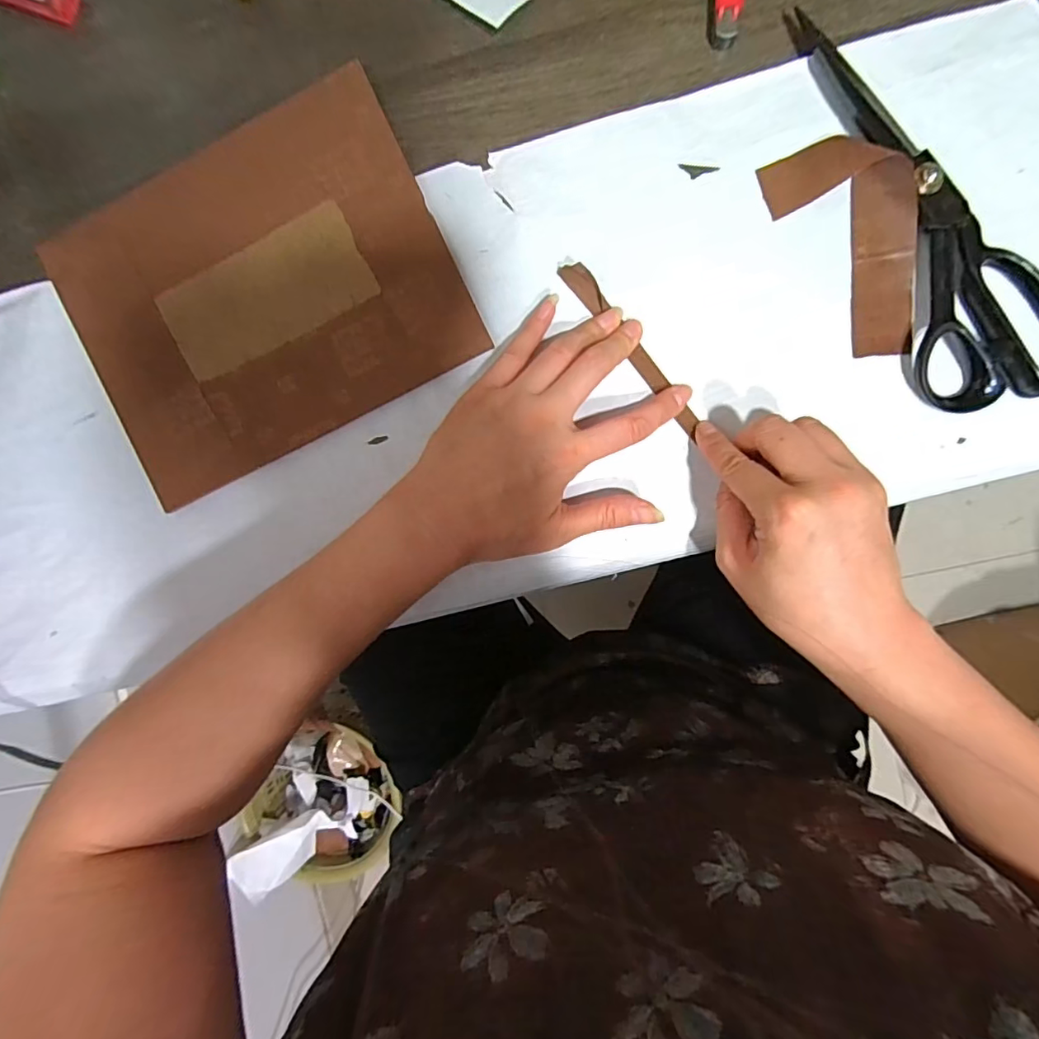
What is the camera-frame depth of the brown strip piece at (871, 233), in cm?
29.9
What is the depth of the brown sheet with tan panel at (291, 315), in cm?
33.1
